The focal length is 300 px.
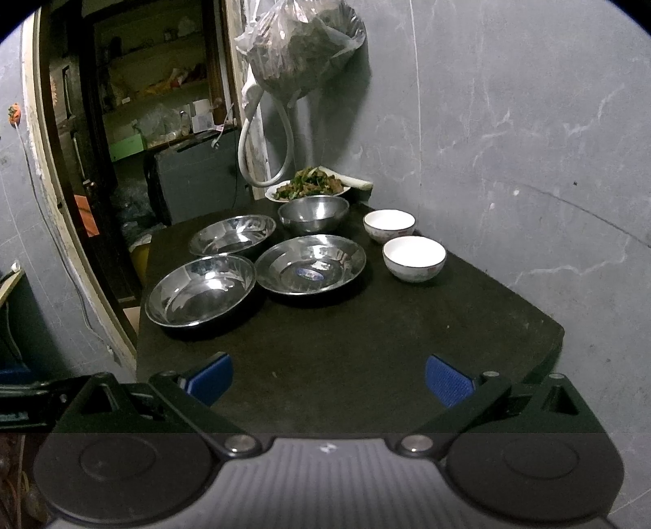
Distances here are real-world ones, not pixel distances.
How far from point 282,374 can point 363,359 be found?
0.084 meters

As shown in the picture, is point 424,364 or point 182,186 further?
point 182,186

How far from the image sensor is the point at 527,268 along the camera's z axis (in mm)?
327

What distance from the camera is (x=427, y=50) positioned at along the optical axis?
327 mm

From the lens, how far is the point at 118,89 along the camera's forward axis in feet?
4.392

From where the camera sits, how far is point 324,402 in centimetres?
26.7

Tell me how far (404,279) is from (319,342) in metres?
0.140

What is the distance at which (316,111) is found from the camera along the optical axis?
27.67 inches

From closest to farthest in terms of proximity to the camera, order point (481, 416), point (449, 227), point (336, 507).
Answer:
point (336, 507) < point (481, 416) < point (449, 227)

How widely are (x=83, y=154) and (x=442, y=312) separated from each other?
5.928 ft

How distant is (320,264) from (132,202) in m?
1.610

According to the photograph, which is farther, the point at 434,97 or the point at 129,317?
the point at 129,317

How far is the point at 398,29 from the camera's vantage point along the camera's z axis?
35.0 centimetres

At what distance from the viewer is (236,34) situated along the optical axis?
688mm

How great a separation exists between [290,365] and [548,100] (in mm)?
398

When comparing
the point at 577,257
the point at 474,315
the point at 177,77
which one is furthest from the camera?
the point at 177,77

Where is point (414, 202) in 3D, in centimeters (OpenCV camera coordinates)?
(14.7, -13.7, 49.8)

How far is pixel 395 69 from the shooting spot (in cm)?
40.2

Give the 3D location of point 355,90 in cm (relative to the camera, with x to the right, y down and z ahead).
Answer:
(5.2, -38.6, 52.2)

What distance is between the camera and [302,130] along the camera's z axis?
824mm

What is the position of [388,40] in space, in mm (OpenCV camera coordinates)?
(98, -401, 380)

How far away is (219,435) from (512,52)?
0.405 metres

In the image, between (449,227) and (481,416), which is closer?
(481,416)
